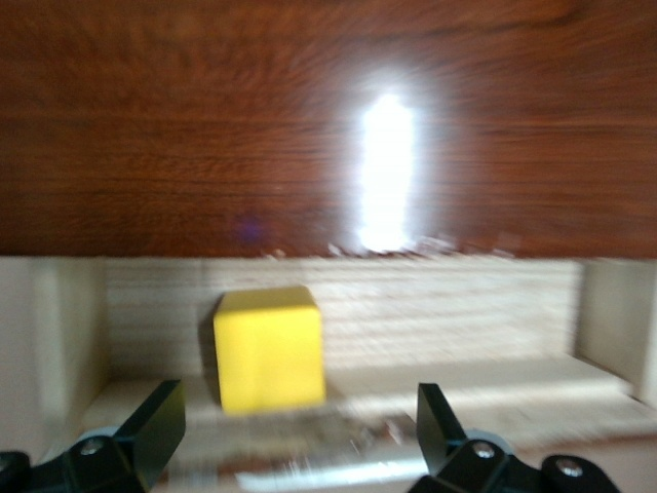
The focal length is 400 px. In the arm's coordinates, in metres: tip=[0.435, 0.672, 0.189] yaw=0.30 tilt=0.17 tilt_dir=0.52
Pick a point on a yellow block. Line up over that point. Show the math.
Yellow block: pixel (268, 346)
Going straight down, the gripper lands at: (298, 366)
Gap right in the picture ≈ -0.014 m
Gap up in the picture ≈ 0.010 m
Picture right, in the arm's axes = (cos(yaw), sin(yaw)) = (cos(0.30), sin(0.30)) = (0.955, 0.296)
Picture up, in the arm's axes = (-sin(yaw), cos(yaw)) = (-0.296, 0.955)
Move = gap right × picture right + gap up × picture up = -0.014 × (0.955, 0.296) + 0.010 × (-0.296, 0.955) = (-0.016, 0.005) m
New position = tip + move = (0.435, 0.672) + (-0.016, 0.005) = (0.419, 0.677) m
Length of the move = √((-0.016)² + 0.005²) = 0.017 m
Already lined up (within 0.02 m)? 0.017 < 0.02, so yes
